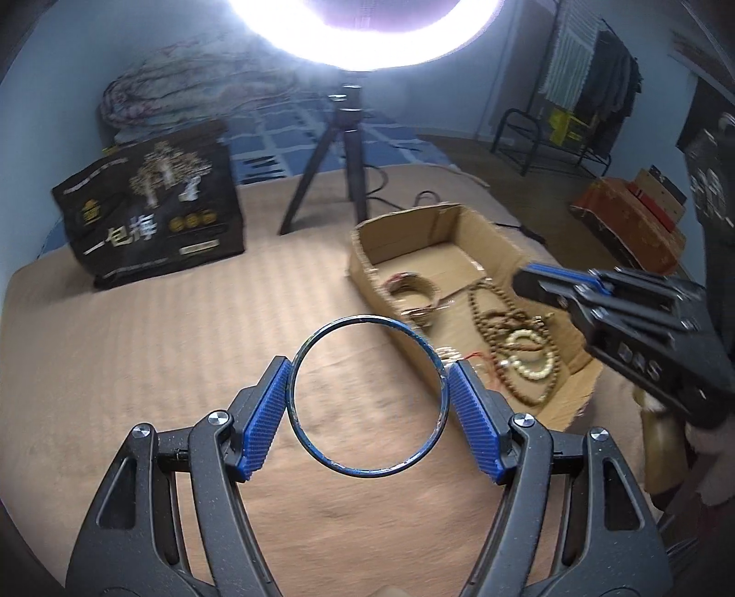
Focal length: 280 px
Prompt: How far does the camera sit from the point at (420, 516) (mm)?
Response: Approximately 165 millimetres.

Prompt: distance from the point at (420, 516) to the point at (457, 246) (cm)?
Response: Approximately 32.0 centimetres.

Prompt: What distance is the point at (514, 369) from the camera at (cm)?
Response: Approximately 25.2 centimetres.

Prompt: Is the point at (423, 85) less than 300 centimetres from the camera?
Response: Yes.

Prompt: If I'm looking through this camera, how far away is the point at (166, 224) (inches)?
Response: Approximately 10.0 inches.

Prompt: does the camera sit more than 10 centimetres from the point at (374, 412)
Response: Yes.

